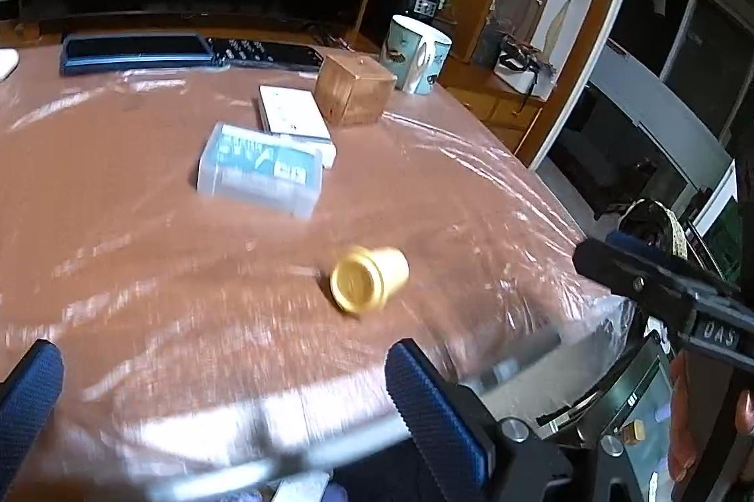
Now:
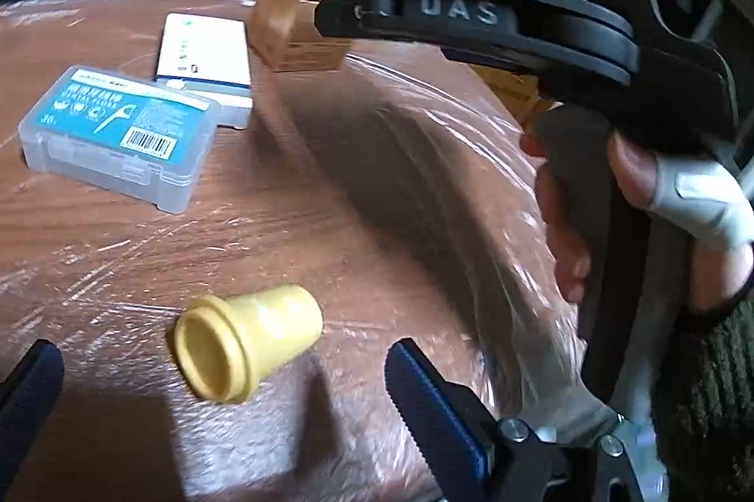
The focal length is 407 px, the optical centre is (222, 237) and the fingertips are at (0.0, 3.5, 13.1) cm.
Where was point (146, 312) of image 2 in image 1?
[303, 273]
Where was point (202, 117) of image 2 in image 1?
[314, 159]
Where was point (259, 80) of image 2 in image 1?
[330, 134]
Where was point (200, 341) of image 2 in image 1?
[350, 276]
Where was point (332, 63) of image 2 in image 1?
[373, 119]
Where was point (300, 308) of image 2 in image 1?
[397, 259]
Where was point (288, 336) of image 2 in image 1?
[393, 276]
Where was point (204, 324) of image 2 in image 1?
[354, 263]
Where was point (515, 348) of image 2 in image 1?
[522, 293]
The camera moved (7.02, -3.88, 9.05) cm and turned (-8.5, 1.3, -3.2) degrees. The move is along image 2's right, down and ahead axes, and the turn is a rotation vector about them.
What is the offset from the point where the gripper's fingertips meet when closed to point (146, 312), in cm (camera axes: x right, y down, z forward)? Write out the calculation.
Same point in image 1: (303, 273)
Lens distortion: small
Without the rotation = (303, 273) rotated by (8.5, -1.3, 3.2) degrees = (293, 217)
Disparity in x = 293 - 146 = 147 px
Pixels from centre = 293 - 222 = 71 px
Depth = (focal length · move right - pixels from centre · move ahead) / disparity = (407 · 7.02 - 71 · 9.05) / 147 = (2857.14 - 642.55) / 147 = 2214.59 / 147 = 15.1 cm
Right of the camera = (x - centre x) · depth / focal length = (146 - 222) · 15.1 / 407 = -2.8 cm
Down from the camera = (y - centre y) · depth / focal length = (312 - 237) · 15.1 / 407 = 2.8 cm
From the fingertips = (right, down, depth) - fingertips = (-2.8, 2.8, 15.1) - (0.0, 3.5, 13.1) = (-2.8, -0.7, 2.0) cm
Between the fingers? no
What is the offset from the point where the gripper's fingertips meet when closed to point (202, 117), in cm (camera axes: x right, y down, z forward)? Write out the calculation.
Same point in image 1: (314, 159)
Lens distortion: small
Without the rotation = (314, 159) rotated by (8.5, -1.3, 3.2) degrees = (314, 100)
Disparity in x = 314 - 202 = 112 px
Pixels from centre = 314 - 222 = 92 px
Depth = (focal length · move right - pixels from centre · move ahead) / disparity = (407 · 7.02 - 92 · 9.05) / 112 = (2857.14 - 832.6) / 112 = 2024.54 / 112 = 18.1 cm
Right of the camera ≈ -0.9 cm
Down from the camera ≈ -5.5 cm
From the fingertips = (right, down, depth) - fingertips = (-0.9, -5.5, 18.1) - (0.0, 3.5, 13.1) = (-0.9, -9.0, 5.0) cm
Between the fingers? no
